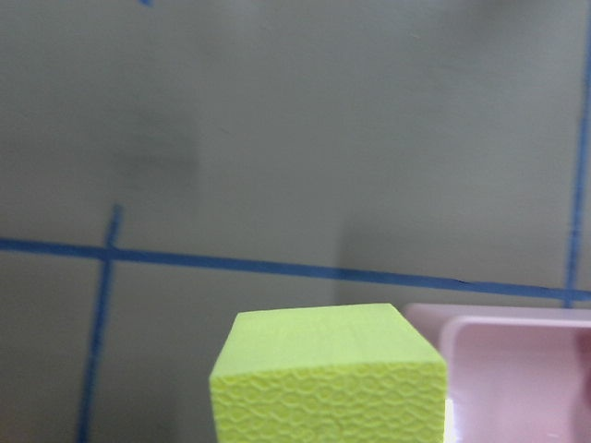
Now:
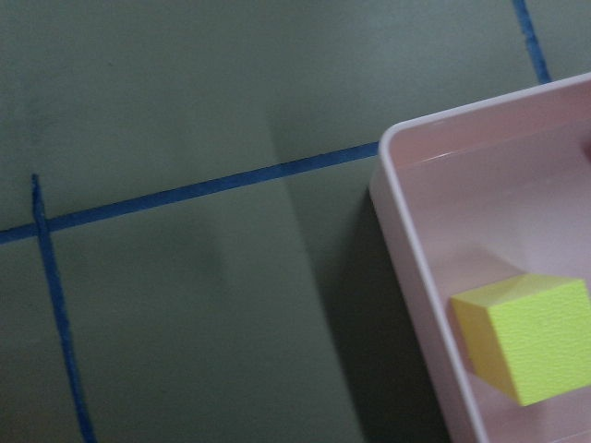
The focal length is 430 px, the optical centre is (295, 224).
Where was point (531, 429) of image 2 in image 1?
out of view
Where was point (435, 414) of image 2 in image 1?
out of view
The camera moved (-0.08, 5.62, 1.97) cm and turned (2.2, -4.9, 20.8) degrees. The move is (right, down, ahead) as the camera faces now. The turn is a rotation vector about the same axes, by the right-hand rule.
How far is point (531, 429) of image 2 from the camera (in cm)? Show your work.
In image 1: out of view, so can't triangulate
Depth by eye ~ 31.2 cm
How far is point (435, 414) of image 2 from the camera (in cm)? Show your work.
In image 1: out of view, so can't triangulate
Depth by eye ~ 31.2 cm
